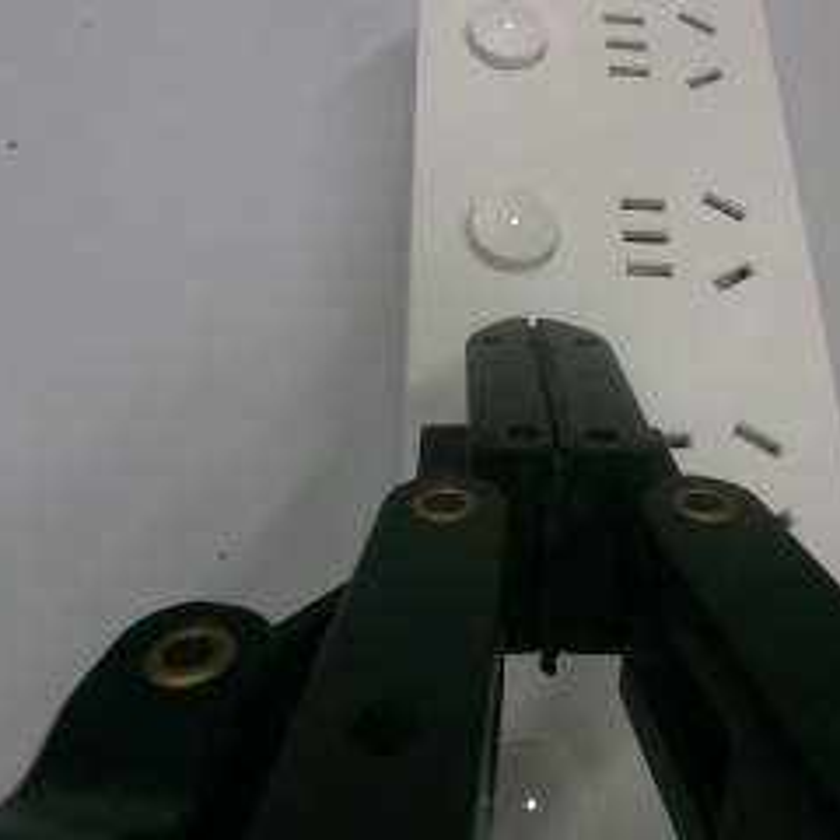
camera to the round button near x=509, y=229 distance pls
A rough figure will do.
Estimated at 12 centimeters.
